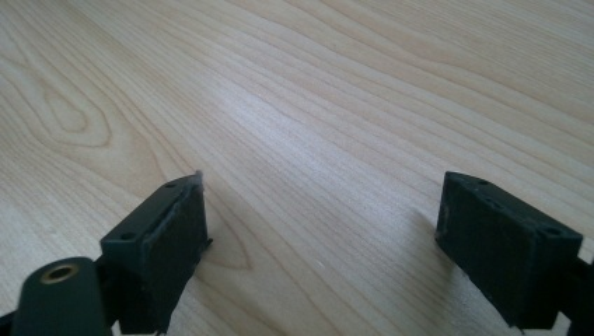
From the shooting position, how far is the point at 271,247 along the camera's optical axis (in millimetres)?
103

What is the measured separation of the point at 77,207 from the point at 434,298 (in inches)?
4.99

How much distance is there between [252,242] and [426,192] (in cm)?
6.6

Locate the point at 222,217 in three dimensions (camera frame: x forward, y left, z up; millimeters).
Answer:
(108, 26, -17)

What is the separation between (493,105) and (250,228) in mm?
117

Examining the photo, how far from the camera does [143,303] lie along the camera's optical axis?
61mm

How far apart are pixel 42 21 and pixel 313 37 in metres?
0.143

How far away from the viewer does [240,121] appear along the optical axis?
0.128 metres

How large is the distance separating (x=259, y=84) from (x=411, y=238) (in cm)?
9.0

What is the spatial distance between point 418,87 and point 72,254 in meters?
0.151

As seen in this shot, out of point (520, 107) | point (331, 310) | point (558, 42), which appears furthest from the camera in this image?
point (558, 42)

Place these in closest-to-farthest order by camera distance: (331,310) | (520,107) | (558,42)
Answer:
1. (331,310)
2. (520,107)
3. (558,42)

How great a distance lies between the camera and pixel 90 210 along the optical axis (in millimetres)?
109

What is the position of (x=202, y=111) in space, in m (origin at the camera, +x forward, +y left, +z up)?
(0.131, 0.040, 0.025)

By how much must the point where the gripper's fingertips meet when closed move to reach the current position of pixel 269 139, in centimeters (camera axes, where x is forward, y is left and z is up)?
(1.2, 2.0, 2.0)

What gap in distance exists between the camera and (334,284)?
0.319 ft

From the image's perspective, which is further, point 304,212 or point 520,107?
point 520,107

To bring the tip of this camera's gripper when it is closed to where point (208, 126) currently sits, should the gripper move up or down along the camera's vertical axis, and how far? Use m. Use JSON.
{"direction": "up", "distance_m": 0.026}

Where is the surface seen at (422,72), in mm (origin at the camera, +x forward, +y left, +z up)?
(143, -60, 46)

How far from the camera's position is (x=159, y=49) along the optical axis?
0.490 feet

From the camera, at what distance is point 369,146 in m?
0.123

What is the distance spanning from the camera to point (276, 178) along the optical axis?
11.5 centimetres

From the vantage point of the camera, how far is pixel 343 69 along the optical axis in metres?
0.143

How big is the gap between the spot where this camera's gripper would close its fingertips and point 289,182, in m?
0.012

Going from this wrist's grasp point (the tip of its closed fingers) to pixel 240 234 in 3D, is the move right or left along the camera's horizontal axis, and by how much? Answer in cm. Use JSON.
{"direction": "left", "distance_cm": 2.8}

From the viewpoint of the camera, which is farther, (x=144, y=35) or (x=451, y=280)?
(x=144, y=35)

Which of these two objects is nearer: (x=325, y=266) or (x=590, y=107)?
(x=325, y=266)
